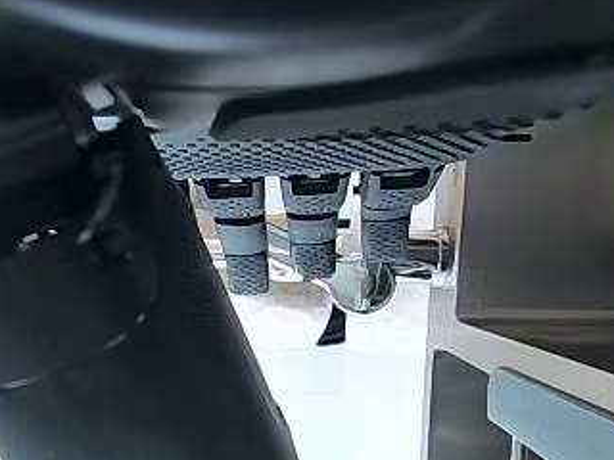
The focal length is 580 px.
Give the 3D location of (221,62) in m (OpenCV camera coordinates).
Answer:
(-0.008, -0.014, 0.053)

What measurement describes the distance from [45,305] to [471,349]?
358 millimetres

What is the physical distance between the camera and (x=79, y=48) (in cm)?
5.0

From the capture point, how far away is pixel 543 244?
1.296ft

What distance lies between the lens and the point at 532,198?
399mm

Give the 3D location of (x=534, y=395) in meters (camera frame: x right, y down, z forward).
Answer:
(0.107, 0.080, 0.280)

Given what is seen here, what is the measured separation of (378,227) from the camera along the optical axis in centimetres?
16.1

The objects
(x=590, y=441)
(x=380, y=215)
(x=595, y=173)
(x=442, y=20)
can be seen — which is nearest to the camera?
(x=442, y=20)

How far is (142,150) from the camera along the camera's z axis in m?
0.061

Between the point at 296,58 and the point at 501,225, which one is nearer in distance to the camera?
the point at 296,58

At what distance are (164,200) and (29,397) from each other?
2.5cm

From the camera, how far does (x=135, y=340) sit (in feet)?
0.190

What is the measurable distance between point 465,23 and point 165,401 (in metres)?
0.046

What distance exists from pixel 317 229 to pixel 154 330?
4.18 inches

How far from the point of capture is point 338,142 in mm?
78

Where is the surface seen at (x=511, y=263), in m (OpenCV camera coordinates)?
(0.132, 0.024, 0.396)

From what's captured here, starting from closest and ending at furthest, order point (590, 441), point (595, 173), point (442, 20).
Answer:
point (442, 20) → point (590, 441) → point (595, 173)

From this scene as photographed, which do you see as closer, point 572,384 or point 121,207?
point 121,207

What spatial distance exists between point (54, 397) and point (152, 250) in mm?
19

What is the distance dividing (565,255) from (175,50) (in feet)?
1.264

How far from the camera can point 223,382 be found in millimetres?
64

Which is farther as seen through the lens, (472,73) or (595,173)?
(595,173)

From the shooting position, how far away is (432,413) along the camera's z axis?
44.3cm
